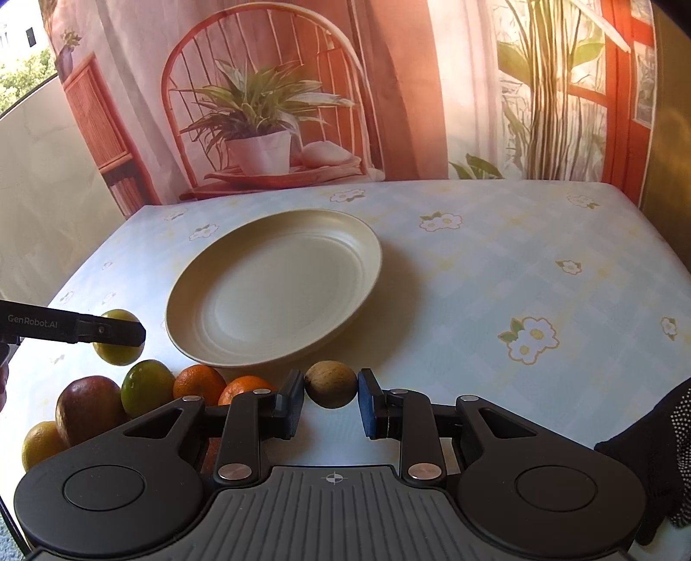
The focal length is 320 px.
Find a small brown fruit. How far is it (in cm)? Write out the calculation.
Location: (331, 384)
Opposite edges: (329, 360), (332, 408)
Size in the image = sqrt((332 - 329)^2 + (408 - 360)^2) = 48 px
True size ≈ 2.1 cm
Depth = focal length * true size / size in the image = 320 * 2.1 / 48 = 14.0 cm
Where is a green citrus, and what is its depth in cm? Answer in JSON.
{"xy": [147, 386], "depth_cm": 18.7}
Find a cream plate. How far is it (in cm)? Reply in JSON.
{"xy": [277, 289], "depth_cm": 28.0}
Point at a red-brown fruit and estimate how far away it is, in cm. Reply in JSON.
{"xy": [89, 408], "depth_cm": 16.7}
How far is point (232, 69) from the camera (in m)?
0.42
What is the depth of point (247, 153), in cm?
54.4
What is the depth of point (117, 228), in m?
0.91
